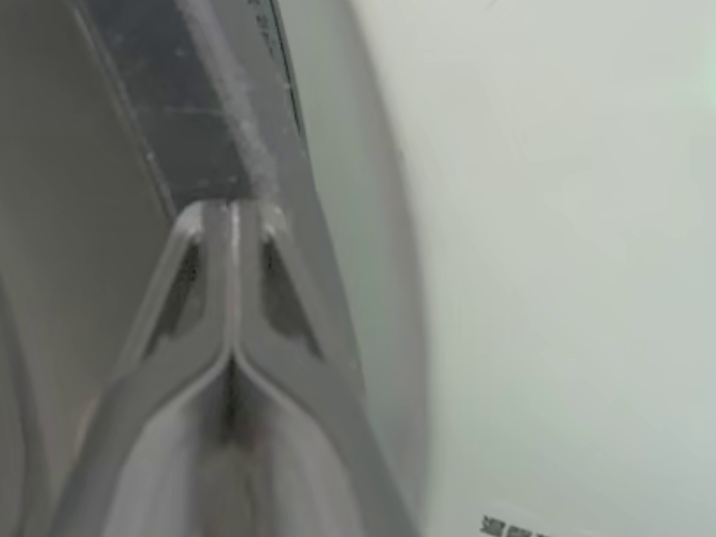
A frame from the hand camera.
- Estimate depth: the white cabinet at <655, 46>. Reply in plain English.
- The depth at the white cabinet at <655, 46> is 12.3cm.
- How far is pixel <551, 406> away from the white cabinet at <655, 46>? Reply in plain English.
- Straight-line distance, pixel <551, 406> to the white cabinet at <655, 46>: 5.8cm.
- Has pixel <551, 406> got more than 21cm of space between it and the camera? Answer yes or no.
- No.
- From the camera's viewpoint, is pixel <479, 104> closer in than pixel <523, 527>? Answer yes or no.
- Yes.
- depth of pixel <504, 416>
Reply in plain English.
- Pixel <504, 416> is at a depth of 15.2cm.
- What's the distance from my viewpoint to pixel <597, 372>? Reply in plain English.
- Looking through the camera, pixel <597, 372> is about 14.2cm away.
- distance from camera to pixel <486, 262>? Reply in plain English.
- The camera is separated from pixel <486, 262> by 13.9cm.
